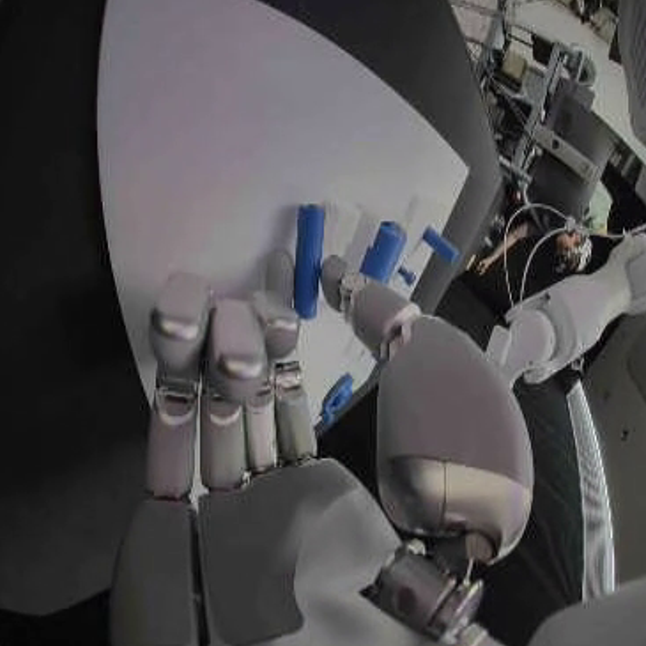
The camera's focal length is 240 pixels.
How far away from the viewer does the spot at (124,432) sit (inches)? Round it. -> 5 in
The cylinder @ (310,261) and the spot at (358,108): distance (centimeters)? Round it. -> 8 cm
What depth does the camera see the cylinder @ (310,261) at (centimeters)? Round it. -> 13 cm
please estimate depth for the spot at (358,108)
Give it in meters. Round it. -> 0.11 m
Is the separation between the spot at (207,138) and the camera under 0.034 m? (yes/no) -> no
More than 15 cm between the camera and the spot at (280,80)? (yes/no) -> no
